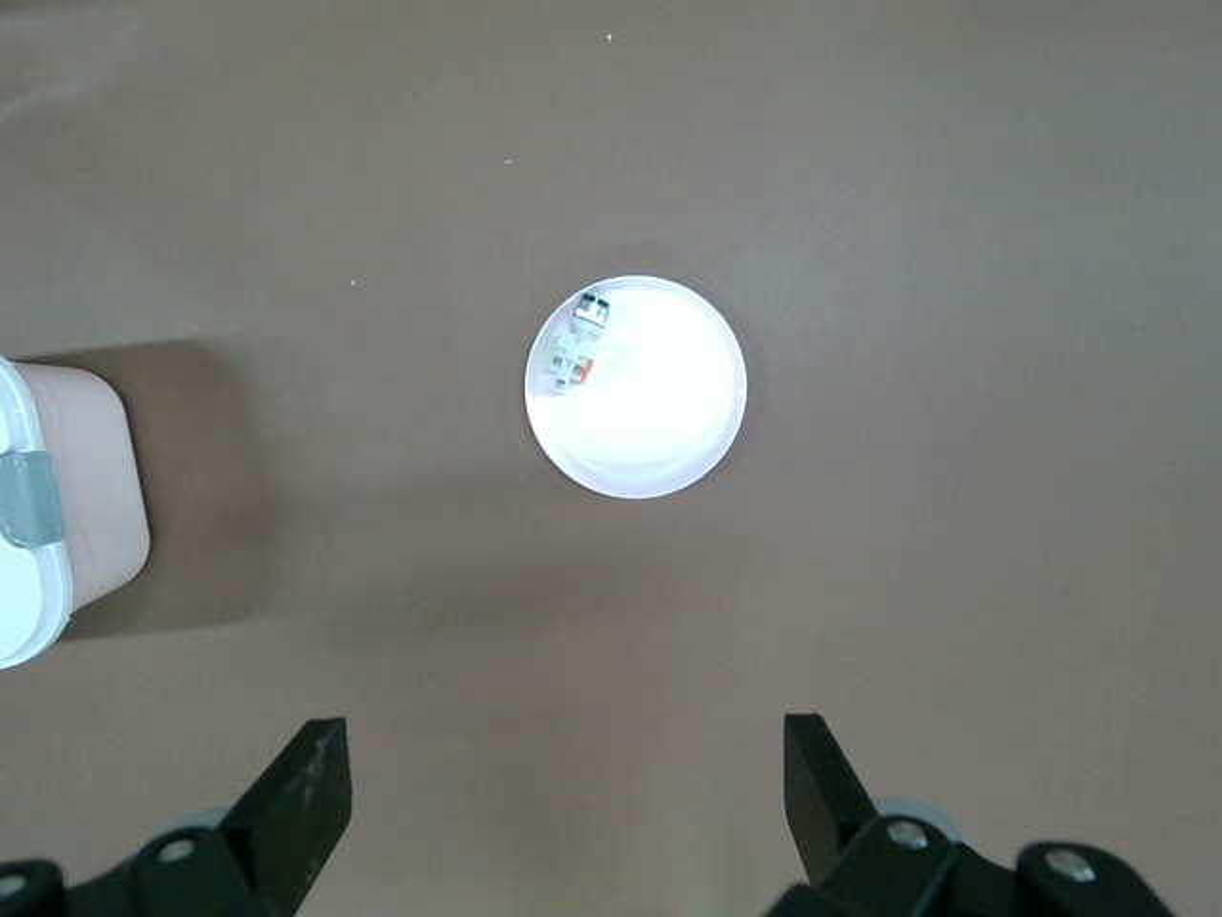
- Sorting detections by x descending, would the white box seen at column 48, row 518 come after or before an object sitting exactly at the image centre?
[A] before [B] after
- [B]
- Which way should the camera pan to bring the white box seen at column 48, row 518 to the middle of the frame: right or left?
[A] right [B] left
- [B]
